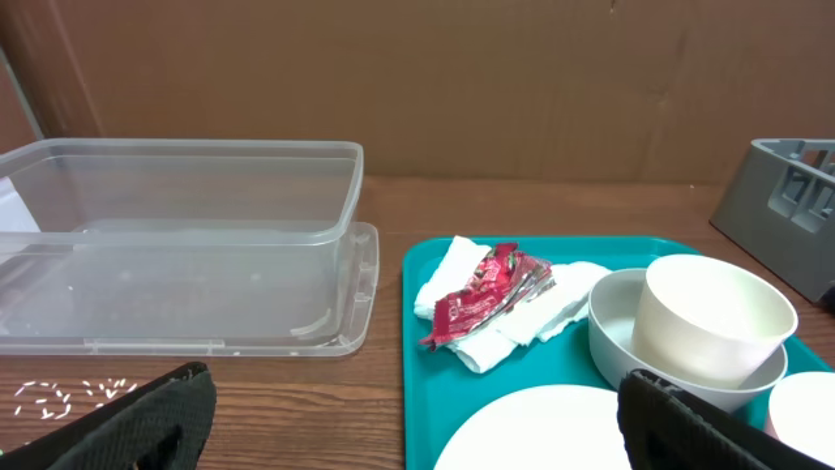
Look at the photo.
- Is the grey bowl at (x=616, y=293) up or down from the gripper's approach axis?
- down
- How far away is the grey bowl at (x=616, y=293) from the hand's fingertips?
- 11.3 inches
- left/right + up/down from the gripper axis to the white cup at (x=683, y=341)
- right by 5.9 inches, down by 3.4 inches
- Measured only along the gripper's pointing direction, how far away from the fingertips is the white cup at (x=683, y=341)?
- 4.6 inches
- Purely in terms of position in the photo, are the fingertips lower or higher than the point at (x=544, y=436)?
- higher
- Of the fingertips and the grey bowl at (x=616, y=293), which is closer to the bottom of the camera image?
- the fingertips
